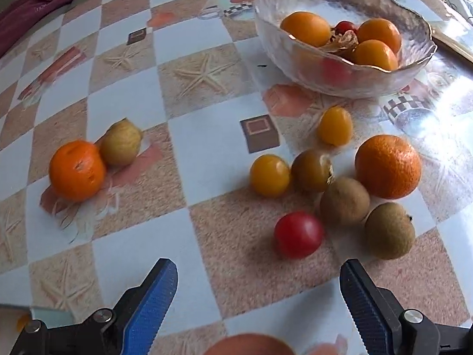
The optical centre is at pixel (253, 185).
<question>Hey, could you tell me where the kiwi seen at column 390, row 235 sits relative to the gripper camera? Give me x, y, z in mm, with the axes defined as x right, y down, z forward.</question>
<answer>61, 20, 111</answer>
